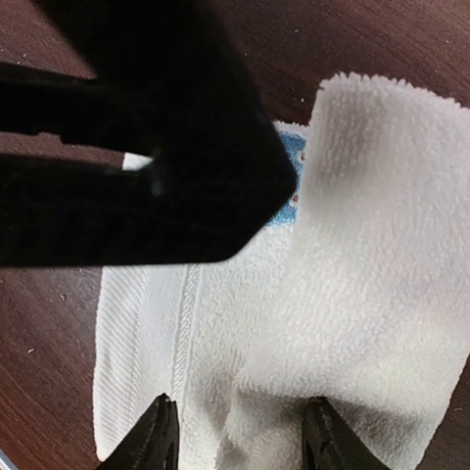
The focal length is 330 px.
Is the towel at pixel 350,304 less than 0.1 m away from the gripper tips or not? yes
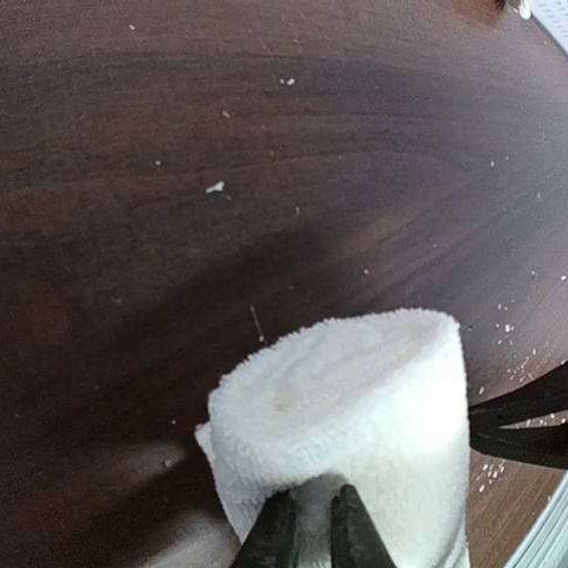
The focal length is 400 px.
Is the towel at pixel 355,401 less than 0.02 m away from the gripper tips or not? no
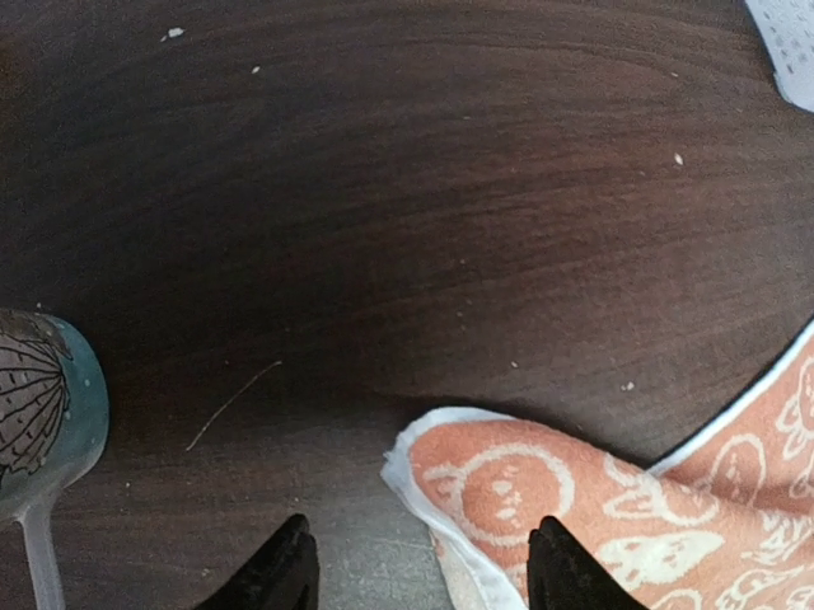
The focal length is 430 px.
Is the orange towel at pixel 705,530 less than 0.33 m away from the gripper tips or not? yes
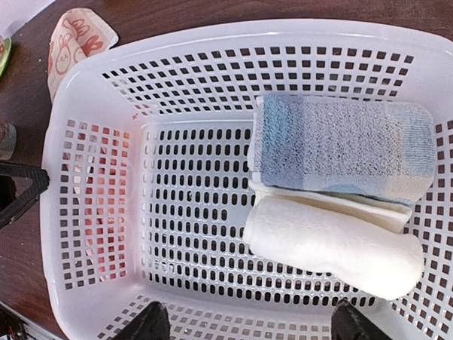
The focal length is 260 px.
Is the blue towel at pixel 314,143 less than 0.06 m away from the gripper tips or not? no
